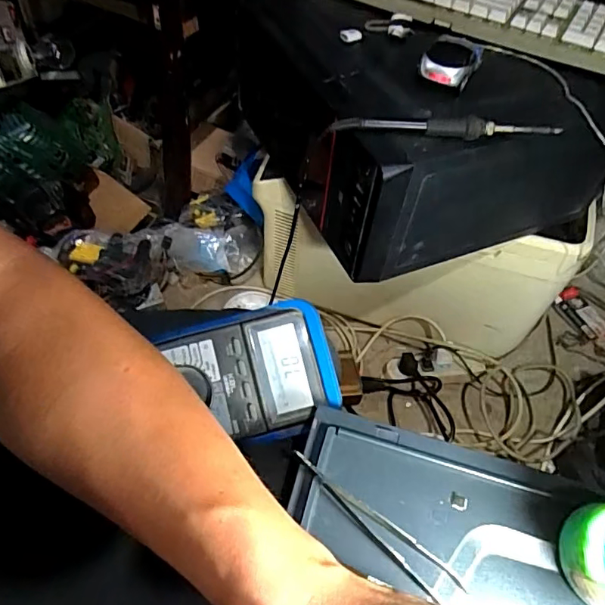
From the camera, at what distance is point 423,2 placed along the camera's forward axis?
0.64 metres

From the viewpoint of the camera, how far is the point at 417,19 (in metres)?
0.63

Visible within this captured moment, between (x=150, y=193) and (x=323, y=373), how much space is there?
0.80m

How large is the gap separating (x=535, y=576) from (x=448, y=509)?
0.183 ft

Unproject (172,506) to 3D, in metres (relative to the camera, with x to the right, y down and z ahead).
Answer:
(-0.056, 0.088, 0.215)

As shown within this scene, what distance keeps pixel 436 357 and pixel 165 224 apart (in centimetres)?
59.1

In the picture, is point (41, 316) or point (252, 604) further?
point (41, 316)

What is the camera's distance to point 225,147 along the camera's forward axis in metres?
1.02

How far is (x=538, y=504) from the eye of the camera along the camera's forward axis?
292mm

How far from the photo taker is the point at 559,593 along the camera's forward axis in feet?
0.89

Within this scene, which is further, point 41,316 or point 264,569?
point 41,316

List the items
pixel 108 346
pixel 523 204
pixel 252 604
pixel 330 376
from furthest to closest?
pixel 523 204 > pixel 330 376 > pixel 108 346 > pixel 252 604

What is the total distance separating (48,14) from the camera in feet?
3.06

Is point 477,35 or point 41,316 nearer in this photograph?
point 41,316

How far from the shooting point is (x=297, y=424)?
350mm

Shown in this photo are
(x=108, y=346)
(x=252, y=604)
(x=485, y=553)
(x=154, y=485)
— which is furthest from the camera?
(x=485, y=553)

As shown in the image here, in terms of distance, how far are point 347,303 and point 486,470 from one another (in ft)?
1.97

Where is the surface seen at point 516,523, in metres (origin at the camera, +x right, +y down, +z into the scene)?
(0.125, 0.129, 0.289)

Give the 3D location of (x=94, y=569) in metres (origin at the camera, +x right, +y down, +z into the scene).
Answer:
(-0.123, 0.158, 0.294)

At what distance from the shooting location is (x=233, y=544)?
20.6 cm

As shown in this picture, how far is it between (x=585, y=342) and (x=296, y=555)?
0.91 m

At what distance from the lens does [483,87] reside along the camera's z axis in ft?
1.77

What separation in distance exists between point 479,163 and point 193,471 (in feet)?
1.36
